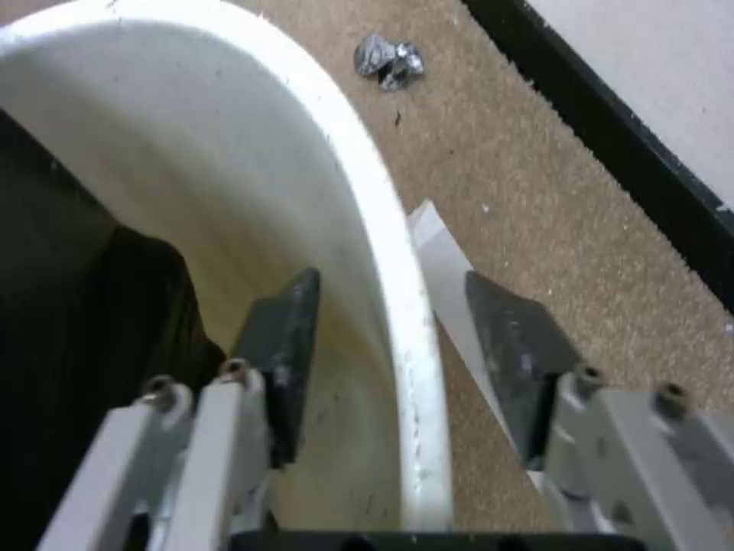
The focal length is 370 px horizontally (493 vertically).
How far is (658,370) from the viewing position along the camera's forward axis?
326 millimetres

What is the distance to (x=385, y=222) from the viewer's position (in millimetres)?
113

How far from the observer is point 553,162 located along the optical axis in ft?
1.281

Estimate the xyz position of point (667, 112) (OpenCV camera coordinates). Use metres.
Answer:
(0.260, -0.106, 0.318)

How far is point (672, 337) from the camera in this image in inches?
13.00

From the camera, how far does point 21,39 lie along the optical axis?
0.450ft

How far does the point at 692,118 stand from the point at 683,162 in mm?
34

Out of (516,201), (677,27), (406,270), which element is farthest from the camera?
(516,201)

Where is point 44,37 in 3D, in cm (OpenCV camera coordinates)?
(-11.9, -6.6, 13.6)

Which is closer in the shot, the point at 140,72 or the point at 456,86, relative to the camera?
the point at 140,72

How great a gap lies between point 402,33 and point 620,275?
32.1 centimetres

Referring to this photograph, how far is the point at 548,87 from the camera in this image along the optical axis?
0.405 metres

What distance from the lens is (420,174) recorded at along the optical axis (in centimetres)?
41.4

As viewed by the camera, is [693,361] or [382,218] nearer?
[382,218]

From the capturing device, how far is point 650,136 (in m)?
0.340

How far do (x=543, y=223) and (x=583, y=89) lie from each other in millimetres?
113

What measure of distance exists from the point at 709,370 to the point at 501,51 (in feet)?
1.035
